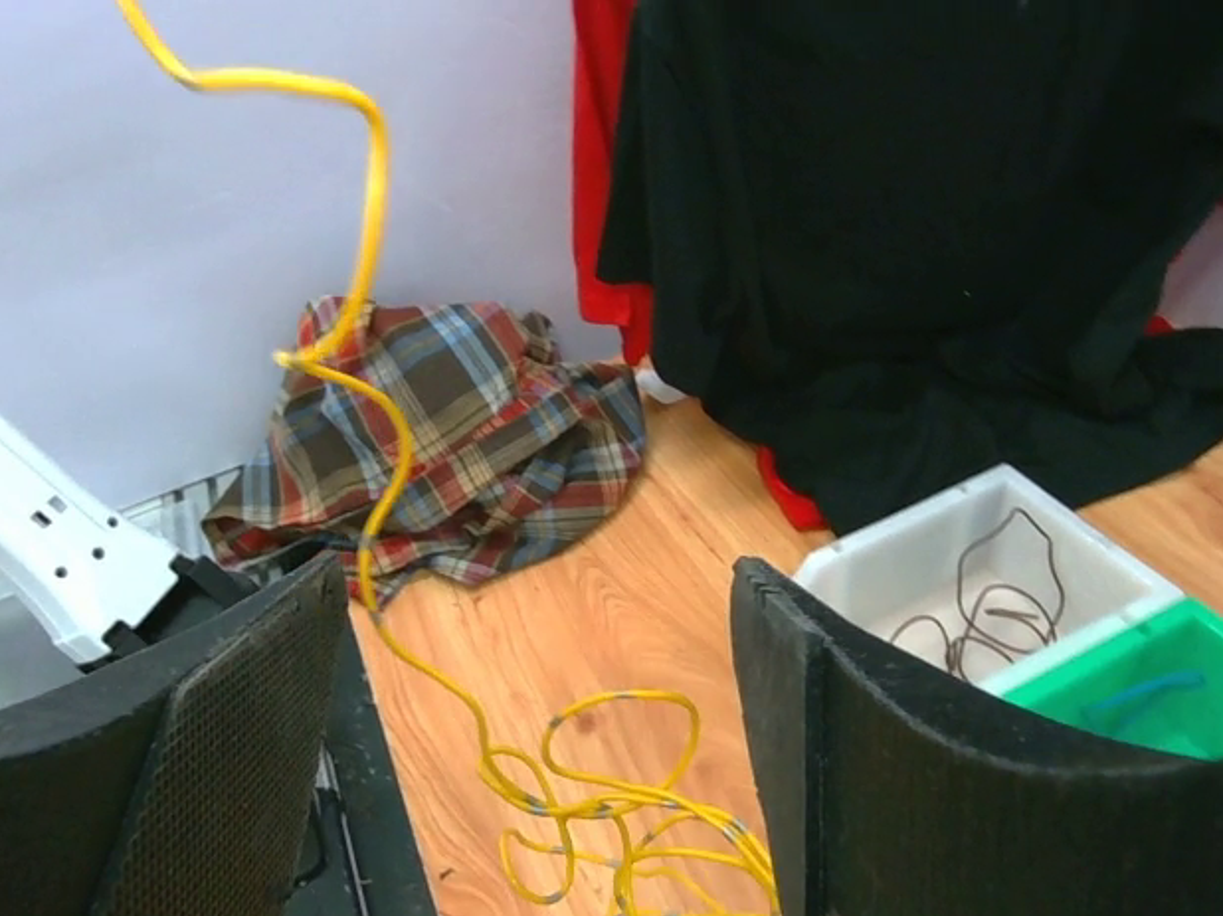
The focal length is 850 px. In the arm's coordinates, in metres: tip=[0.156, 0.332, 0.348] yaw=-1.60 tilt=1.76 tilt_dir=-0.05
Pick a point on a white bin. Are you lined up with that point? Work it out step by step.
White bin: at (881, 574)
Where the gripper would land, going straight down: below the image
Gap right in the image ≈ 0.147 m
Gap up in the image ≈ 0.246 m
Image right, in the arm's axes = (cos(yaw), sin(yaw)) = (cos(-1.60), sin(-1.60)) = (-0.029, -1.000)
Image up, in the arm's axes = (-sin(yaw), cos(yaw)) = (1.000, -0.029)
Move = gap right * image right + gap up * image up = 0.147 * (-0.029, -1.000) + 0.246 * (1.000, -0.029) = (0.242, -0.154) m
Goal = tip + move = (0.156, 0.332) + (0.242, -0.154) = (0.398, 0.178) m
Distance to move = sqrt(0.242^2 + (-0.154)^2) = 0.287 m
Lined up (within 0.02 m)? 0.287 >= 0.02, so no
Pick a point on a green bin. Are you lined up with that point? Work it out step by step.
Green bin: at (1178, 687)
Where the gripper would land, going straight down: below the image
Gap right in the image ≈ 0.274 m
Gap up in the image ≈ 0.161 m
Image right, in the arm's axes = (cos(yaw), sin(yaw)) = (cos(-1.60), sin(-1.60)) = (-0.029, -1.000)
Image up, in the arm's axes = (-sin(yaw), cos(yaw)) = (1.000, -0.029)
Move = gap right * image right + gap up * image up = 0.274 * (-0.029, -1.000) + 0.161 * (1.000, -0.029) = (0.153, -0.279) m
Goal = tip + move = (0.156, 0.332) + (0.153, -0.279) = (0.309, 0.053) m
Distance to move = sqrt(0.153^2 + (-0.279)^2) = 0.318 m
Lined up (within 0.02 m)? 0.318 >= 0.02, so no
